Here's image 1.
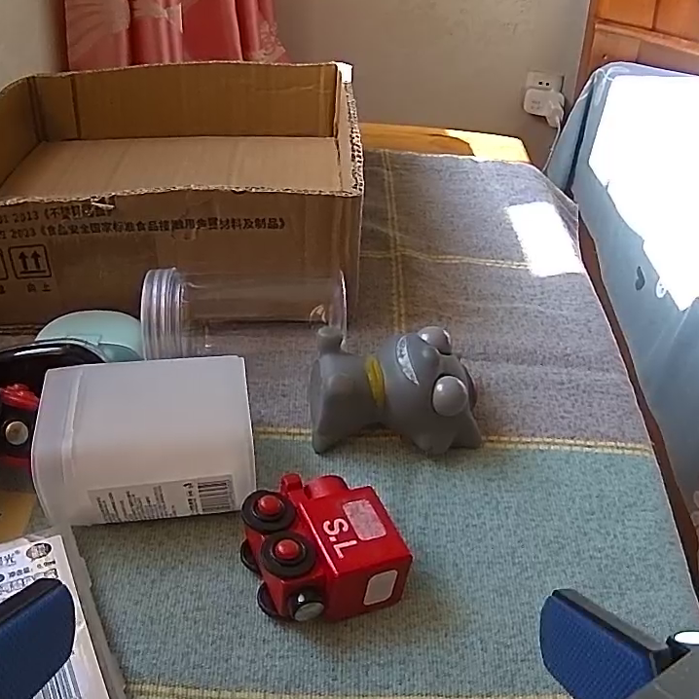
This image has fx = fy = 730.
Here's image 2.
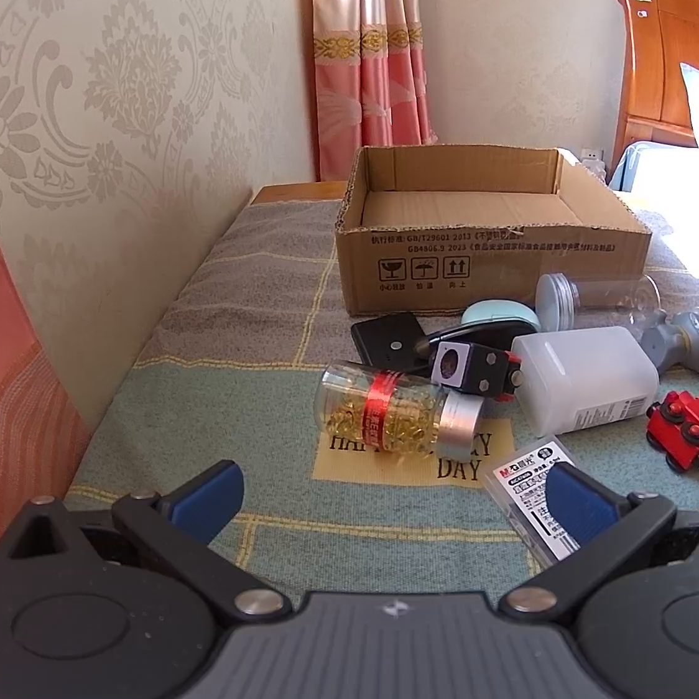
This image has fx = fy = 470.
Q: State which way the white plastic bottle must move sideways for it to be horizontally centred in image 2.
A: Left
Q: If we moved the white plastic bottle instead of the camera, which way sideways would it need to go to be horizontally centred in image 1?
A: Right
